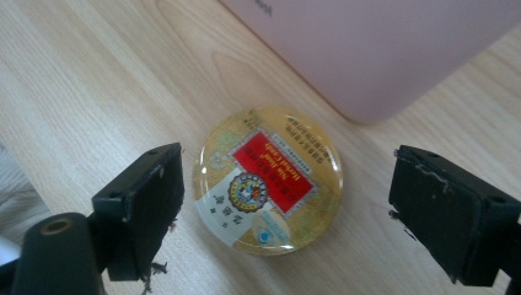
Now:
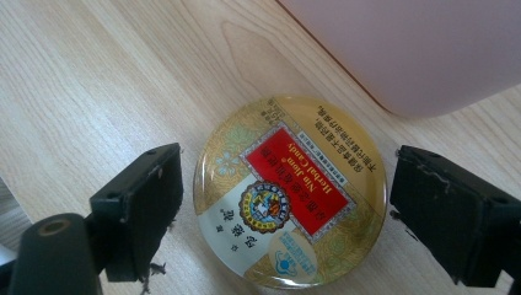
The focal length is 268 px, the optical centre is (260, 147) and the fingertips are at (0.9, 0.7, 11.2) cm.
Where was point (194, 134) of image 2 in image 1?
[191, 141]
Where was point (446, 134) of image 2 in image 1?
[394, 135]
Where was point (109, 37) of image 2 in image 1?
[122, 67]
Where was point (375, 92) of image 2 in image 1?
[335, 104]
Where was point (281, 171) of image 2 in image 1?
[260, 164]
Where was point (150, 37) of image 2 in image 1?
[154, 66]
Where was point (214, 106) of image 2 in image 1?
[207, 118]
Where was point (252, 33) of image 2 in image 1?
[237, 61]
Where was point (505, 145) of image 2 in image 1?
[441, 143]
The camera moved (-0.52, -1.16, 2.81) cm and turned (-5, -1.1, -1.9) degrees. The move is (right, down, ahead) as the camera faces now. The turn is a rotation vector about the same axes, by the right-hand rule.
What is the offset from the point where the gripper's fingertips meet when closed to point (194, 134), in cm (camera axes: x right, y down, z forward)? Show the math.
Same point in image 1: (191, 141)
Lens distortion: small
Corrected for the turn = (191, 141) rotated by (5, 1.1, 1.9) degrees = (197, 115)
Shift in y = 115 - 134 = -19 px
Pixels from centre = 115 - 147 = -32 px
Depth = (focal length * move down - pixels from centre * move ahead) / shift = (268 * (-1.16) - (-32) * 2.81) / (-19) = (-310.88 - (-89.92)) / (-19) = -220.96 / (-19) = 11.6 cm
Right of the camera = (x - centre x) * depth / focal length = (194 - 260) * 11.6 / 268 = -2.9 cm
Down from the camera = (y - centre y) * depth / focal length = (134 - 147) * 11.6 / 268 = -0.6 cm
From the fingertips = (right, down, depth) - fingertips = (-2.9, -0.6, 11.6) - (0.9, 0.7, 11.2) = (-3.8, -1.3, 0.4) cm
Would closing now pinch that exact spot? maybe
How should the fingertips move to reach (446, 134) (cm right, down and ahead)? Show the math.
Same point in image 1: (394, 135)
Lens distortion: small
Corrected for the turn = (394, 135) rotated by (5, 1.1, 1.9) degrees = (402, 116)
Shift in x = 402 - 446 = -44 px
Pixels from centre = 402 - 260 = 142 px
Depth = (focal length * move right - pixels from centre * move ahead) / shift = (268 * (-0.52) - 142 * 2.81) / (-44) = (-139.36 - 399.02) / (-44) = -538.38 / (-44) = 12.2 cm
Right of the camera = (x - centre x) * depth / focal length = (446 - 260) * 12.2 / 268 = 8.5 cm
Down from the camera = (y - centre y) * depth / focal length = (134 - 147) * 12.2 / 268 = -0.6 cm
From the fingertips = (right, down, depth) - fingertips = (8.5, -0.6, 12.2) - (0.9, 0.7, 11.2) = (7.6, -1.3, 1.0) cm
Would closing now pinch that exact spot? no
